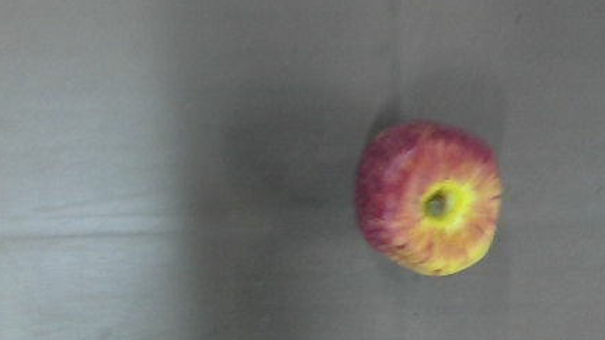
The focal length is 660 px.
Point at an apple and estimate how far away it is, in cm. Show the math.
Location: (430, 188)
Edges: (428, 121), (428, 274)
Apparent span = 274 - 121 = 153 px
Real span: about 6.4 cm
Depth = focal length * real span / apparent span = 660 * 6.4 / 153 = 27.6 cm
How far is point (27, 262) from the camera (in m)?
0.325
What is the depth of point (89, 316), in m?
0.331
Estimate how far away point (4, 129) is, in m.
0.313
